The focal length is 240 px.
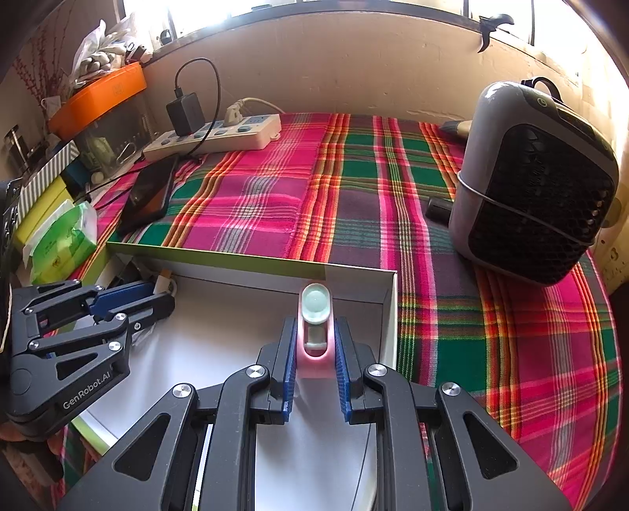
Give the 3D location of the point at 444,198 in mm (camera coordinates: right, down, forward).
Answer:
(127, -63, 204)

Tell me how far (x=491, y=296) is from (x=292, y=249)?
0.152 meters

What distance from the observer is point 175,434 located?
4.5 cm

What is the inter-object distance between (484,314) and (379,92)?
15.14 inches

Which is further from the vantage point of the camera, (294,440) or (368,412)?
(294,440)

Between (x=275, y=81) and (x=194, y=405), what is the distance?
1.564ft

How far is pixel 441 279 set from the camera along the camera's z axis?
0.499ft

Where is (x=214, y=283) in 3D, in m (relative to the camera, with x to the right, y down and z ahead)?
(-0.071, 0.015, 0.164)

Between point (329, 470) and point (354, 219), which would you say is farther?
point (354, 219)

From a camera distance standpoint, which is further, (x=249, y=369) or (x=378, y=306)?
(x=378, y=306)

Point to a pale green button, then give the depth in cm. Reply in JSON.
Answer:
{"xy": [315, 322], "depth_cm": 10.9}

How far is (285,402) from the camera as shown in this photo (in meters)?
0.070

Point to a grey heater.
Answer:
(534, 181)

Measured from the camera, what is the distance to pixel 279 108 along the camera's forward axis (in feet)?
1.272

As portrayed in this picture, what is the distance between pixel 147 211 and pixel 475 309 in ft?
1.055

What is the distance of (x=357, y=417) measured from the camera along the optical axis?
0.213 ft

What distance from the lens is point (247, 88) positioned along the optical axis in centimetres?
36.3

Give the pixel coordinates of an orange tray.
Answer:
[99, 98]

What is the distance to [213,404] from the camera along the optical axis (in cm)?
6.4

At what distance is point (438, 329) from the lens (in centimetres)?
13.2
